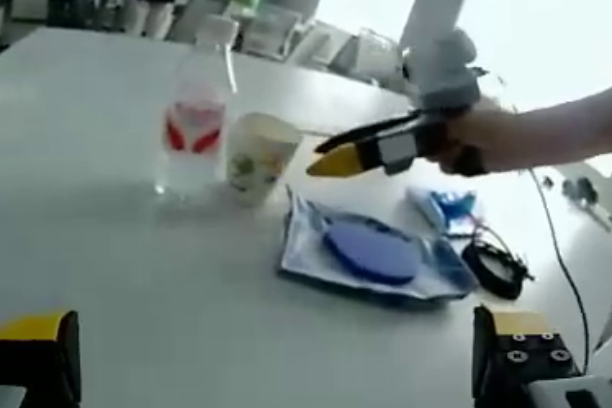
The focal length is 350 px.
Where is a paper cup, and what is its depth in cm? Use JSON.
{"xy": [262, 143], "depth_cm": 32.5}
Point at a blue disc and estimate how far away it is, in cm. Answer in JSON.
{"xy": [387, 258], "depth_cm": 32.4}
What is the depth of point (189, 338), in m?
0.203
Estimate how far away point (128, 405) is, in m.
0.148
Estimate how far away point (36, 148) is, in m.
0.327
